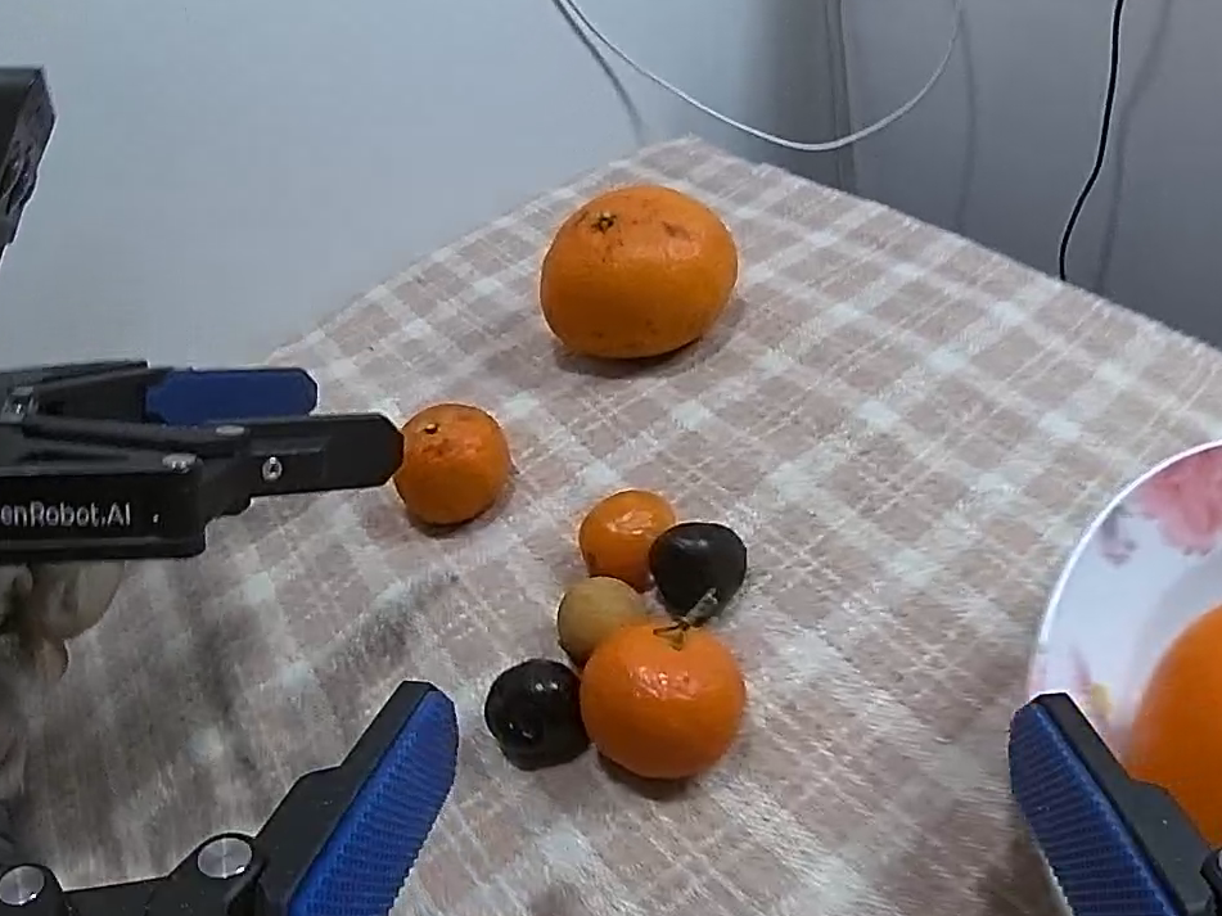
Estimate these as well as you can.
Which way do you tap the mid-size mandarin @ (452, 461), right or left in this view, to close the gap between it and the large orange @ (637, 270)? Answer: right
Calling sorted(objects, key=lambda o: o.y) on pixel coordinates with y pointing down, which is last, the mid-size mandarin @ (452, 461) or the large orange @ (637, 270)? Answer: the mid-size mandarin
